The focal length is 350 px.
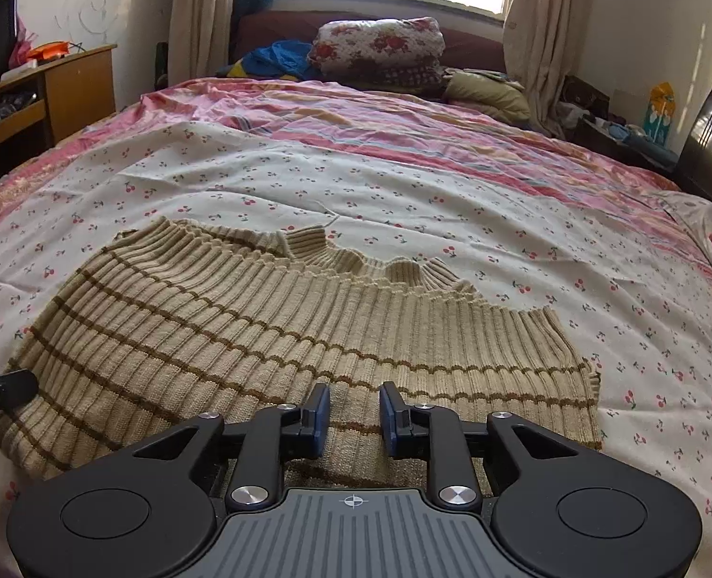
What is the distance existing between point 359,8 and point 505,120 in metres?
1.19

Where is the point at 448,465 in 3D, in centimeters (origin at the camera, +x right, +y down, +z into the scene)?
(1.9, 3.6, 6.4)

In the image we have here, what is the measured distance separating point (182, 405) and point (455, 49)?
2061 millimetres

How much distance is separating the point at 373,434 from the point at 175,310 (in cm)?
13.4

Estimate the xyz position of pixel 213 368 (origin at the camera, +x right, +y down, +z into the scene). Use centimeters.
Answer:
(-7.0, 3.9, 16.3)

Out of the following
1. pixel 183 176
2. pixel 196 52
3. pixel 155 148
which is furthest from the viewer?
pixel 196 52

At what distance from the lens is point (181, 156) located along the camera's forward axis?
43.5 centimetres

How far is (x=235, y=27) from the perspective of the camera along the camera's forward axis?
1673mm

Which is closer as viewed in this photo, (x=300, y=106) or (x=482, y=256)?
(x=482, y=256)

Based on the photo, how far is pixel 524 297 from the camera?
305mm

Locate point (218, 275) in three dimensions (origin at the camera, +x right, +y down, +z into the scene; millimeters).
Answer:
(-99, -11, 244)

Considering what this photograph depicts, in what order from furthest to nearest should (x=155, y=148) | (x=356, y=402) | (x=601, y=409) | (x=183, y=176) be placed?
(x=155, y=148)
(x=183, y=176)
(x=601, y=409)
(x=356, y=402)

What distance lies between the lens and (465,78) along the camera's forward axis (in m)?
1.29

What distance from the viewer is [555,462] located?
59mm

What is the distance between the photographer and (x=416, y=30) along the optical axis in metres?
1.25

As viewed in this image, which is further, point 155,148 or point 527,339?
point 155,148

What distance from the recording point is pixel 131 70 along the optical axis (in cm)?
155.4

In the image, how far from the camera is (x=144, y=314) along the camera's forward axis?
0.18 meters

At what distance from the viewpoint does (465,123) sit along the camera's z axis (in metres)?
0.76

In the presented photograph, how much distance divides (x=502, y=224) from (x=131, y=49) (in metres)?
2.35

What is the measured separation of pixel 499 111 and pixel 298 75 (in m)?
0.96

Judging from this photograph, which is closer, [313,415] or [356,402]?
[313,415]

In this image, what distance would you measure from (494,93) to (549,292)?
1.37m
